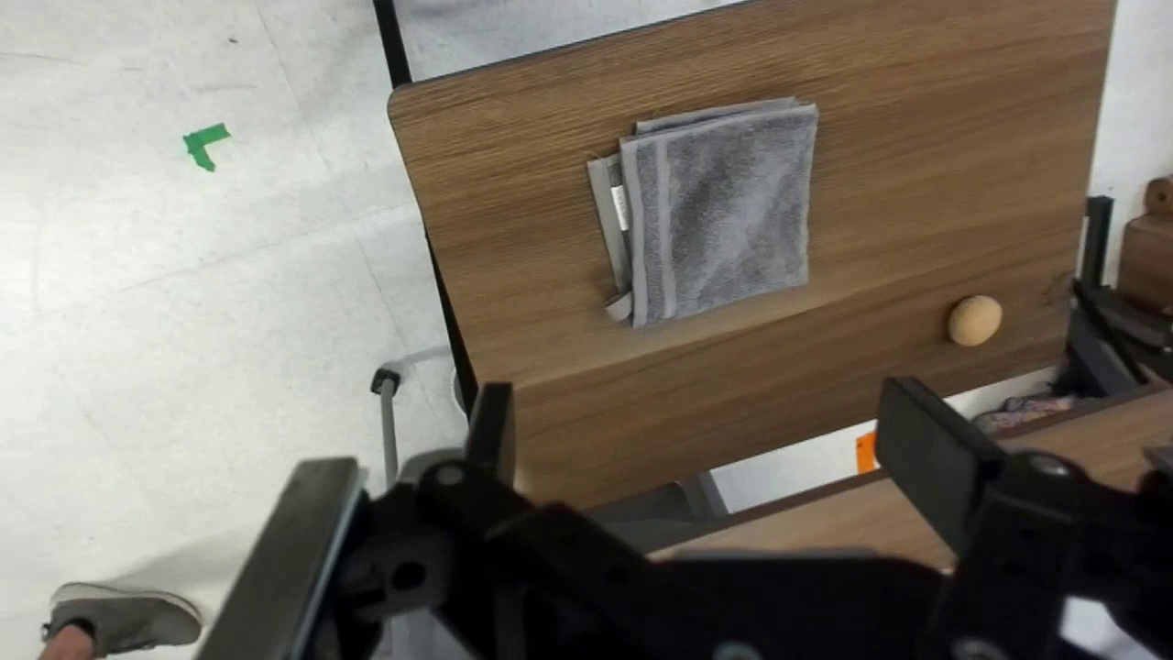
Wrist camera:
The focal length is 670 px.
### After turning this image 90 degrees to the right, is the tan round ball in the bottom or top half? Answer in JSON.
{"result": "bottom"}

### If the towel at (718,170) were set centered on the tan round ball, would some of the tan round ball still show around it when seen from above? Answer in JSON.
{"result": "no"}

